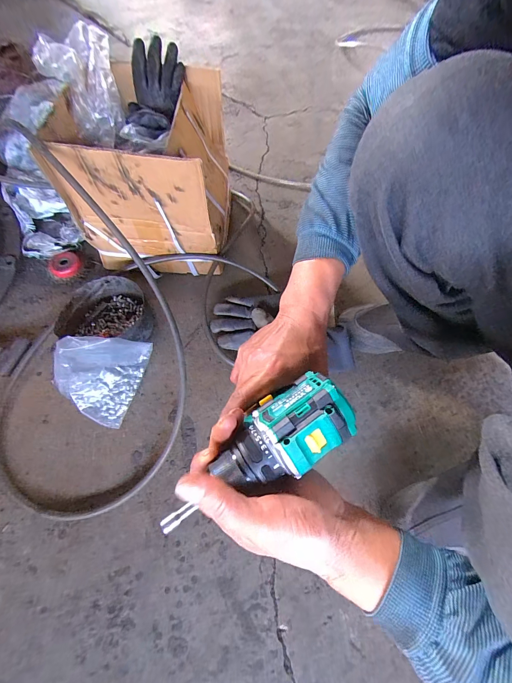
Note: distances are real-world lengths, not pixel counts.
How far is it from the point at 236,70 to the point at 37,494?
1324mm

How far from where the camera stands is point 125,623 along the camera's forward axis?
399mm

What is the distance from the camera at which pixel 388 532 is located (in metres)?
0.240

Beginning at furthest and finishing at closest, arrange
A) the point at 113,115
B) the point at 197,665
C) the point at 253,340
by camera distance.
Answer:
the point at 113,115 → the point at 197,665 → the point at 253,340

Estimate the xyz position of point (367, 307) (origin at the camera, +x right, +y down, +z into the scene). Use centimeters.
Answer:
(22.0, -6.7, 58.3)

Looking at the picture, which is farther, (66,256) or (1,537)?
(66,256)

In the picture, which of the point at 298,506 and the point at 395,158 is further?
the point at 298,506

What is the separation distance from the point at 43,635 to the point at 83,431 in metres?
0.261

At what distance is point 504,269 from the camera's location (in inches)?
9.71

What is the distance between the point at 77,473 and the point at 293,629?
38.9 centimetres

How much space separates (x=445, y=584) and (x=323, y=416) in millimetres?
146

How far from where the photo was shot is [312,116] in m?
0.922

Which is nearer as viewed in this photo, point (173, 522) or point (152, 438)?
point (173, 522)

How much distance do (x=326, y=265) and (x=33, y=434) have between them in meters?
0.544

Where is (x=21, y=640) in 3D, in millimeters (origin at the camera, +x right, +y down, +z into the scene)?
(-308, 393, 388)

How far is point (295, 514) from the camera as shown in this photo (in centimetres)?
22.3

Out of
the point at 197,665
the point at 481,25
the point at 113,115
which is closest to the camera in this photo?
the point at 481,25

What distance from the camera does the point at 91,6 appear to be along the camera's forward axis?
1.066 m

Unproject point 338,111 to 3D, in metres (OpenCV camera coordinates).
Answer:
(0.268, -0.749, 0.961)

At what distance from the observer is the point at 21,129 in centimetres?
42.0

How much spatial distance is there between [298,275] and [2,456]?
554mm

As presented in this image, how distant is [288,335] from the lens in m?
0.314

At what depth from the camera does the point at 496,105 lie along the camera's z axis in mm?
181
